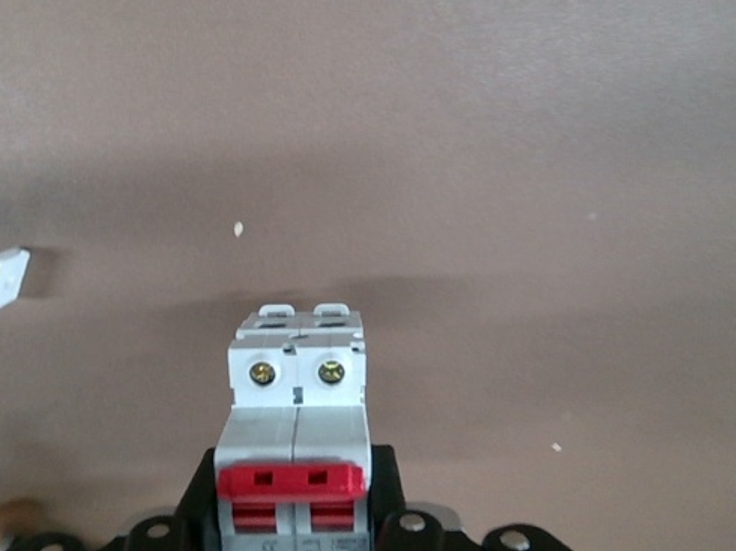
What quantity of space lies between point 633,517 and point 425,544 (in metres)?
0.188

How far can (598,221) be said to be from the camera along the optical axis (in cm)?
22.3

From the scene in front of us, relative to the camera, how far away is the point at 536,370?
23.8 centimetres

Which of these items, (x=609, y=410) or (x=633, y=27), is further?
(x=609, y=410)

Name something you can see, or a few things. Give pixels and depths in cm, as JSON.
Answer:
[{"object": "breaker", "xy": [296, 427], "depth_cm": 14.2}]

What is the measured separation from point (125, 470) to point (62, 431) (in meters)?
0.031

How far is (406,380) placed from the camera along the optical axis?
9.33 inches

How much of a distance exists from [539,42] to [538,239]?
7.1 cm

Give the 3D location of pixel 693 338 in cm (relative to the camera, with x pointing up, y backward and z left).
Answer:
(-2.5, -23.8, -12.9)

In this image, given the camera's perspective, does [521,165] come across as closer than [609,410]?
Yes

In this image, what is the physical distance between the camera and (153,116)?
20.5 cm

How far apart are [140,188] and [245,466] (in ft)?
0.410

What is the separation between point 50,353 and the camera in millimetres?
227

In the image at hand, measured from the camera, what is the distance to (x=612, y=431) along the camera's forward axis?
9.74 inches

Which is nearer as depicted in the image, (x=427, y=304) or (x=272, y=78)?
(x=272, y=78)

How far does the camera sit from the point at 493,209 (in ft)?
0.722

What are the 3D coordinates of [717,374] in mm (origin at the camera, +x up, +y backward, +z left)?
(-40, -243, -141)

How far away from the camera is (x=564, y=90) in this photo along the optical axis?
0.210 meters
